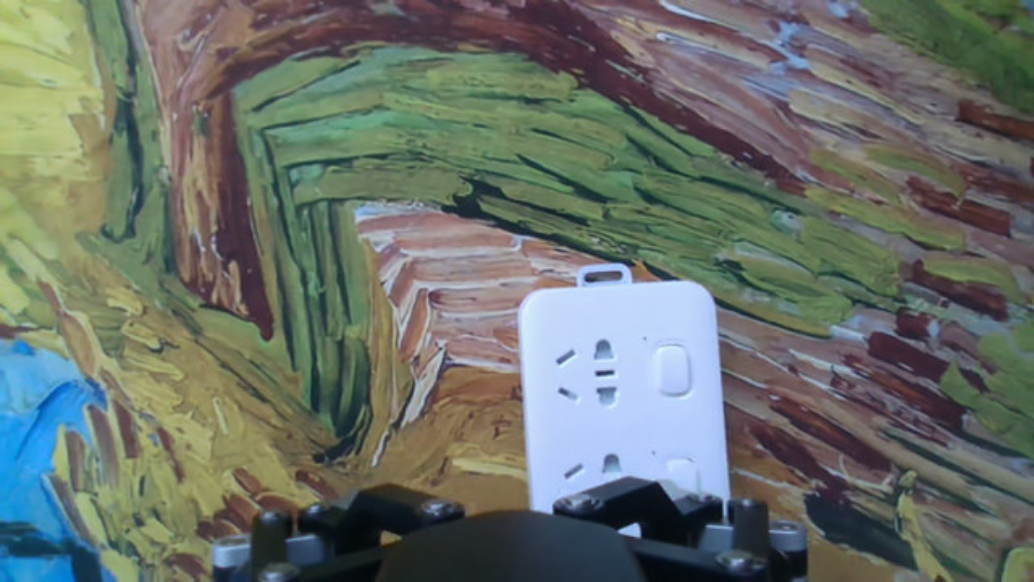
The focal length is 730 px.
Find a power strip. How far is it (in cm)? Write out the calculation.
Location: (619, 338)
Edges: (524, 392), (719, 376)
Size in pixels = sqrt((719 - 524)**2 + (392 - 376)**2) = 196 px
Physical size ~ 7.1 cm
Depth = focal length * physical size / size in pixels = 730 * 7.1 / 196 = 26.4 cm
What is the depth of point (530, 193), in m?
0.29
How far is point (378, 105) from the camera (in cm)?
29.0
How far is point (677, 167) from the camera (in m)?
0.30
